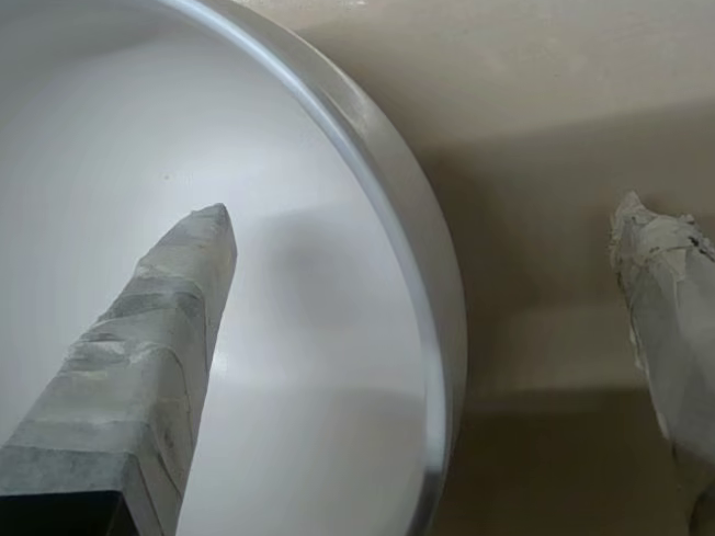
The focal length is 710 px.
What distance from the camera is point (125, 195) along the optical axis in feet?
0.517

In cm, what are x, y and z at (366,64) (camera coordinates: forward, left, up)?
(14.9, -0.2, 4.3)

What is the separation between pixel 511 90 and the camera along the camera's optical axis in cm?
14.0

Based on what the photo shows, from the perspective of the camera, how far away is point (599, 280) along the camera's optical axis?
14.7 centimetres

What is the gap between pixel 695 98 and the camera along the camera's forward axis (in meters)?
0.129

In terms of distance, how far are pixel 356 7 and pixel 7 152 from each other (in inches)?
3.04

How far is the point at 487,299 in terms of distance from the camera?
158 millimetres

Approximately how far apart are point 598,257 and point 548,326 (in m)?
0.019

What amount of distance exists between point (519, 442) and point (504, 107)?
78 mm

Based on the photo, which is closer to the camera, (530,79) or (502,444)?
(530,79)

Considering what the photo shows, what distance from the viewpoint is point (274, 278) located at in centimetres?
16.2

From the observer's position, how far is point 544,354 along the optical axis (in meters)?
0.157

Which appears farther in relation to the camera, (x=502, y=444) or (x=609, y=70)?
(x=502, y=444)

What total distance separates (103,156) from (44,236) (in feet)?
0.072

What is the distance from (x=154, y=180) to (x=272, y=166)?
27 millimetres

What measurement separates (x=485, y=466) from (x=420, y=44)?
100 mm

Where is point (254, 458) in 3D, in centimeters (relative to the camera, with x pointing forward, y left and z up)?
(15.8, 2.3, -4.2)

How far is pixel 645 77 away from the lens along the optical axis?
130mm

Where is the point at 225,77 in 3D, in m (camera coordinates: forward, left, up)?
(0.141, 0.026, 0.038)

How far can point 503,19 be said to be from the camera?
0.135 m

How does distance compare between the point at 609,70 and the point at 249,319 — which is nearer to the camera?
the point at 609,70
